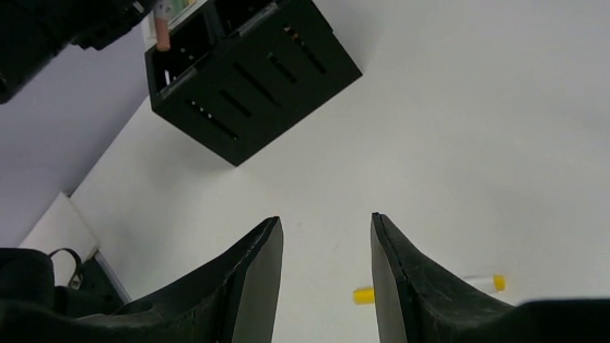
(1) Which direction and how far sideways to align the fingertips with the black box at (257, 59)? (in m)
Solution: left by 0.075 meters
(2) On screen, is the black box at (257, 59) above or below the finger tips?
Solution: above
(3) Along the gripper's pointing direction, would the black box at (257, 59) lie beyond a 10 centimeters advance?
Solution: yep
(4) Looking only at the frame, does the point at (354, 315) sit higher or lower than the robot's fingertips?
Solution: lower
